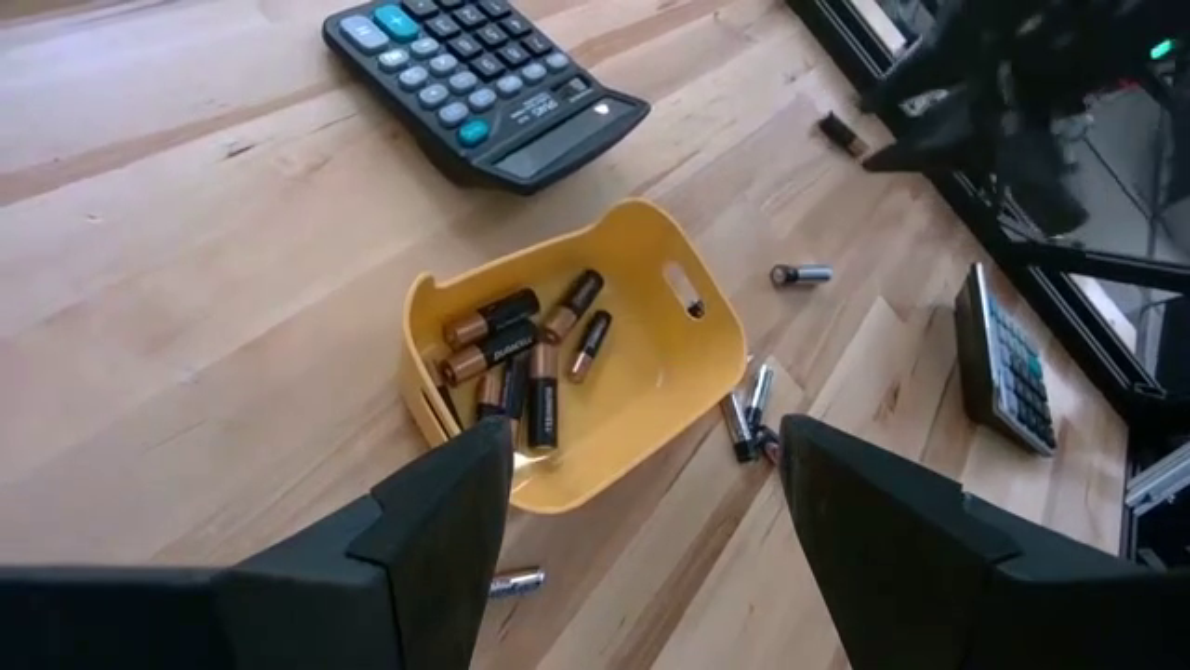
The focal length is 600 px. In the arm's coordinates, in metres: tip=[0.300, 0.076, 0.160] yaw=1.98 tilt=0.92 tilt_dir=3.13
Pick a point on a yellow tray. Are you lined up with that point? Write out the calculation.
Yellow tray: at (642, 391)
Where the gripper would land, going straight down: (425, 553)
Offset right in the image ≈ 0.104 m
Offset up in the image ≈ 0.089 m
Image right, in the arm's axes = (cos(yaw), sin(yaw)) = (cos(1.98), sin(1.98)) = (-0.398, 0.917)
Image up, in the arm's axes = (-sin(yaw), cos(yaw)) = (-0.917, -0.398)
Move = offset right × image right + offset up × image up = 0.104 × (-0.398, 0.917) + 0.089 × (-0.917, -0.398) = (-0.123, 0.060) m
Target = tip + move = (0.300, 0.076) + (-0.123, 0.060) = (0.177, 0.136) m
Distance to move = √((-0.123)² + 0.060²) = 0.137 m
Lined up (within 0.02 m)? 0.137 ≥ 0.02, so no
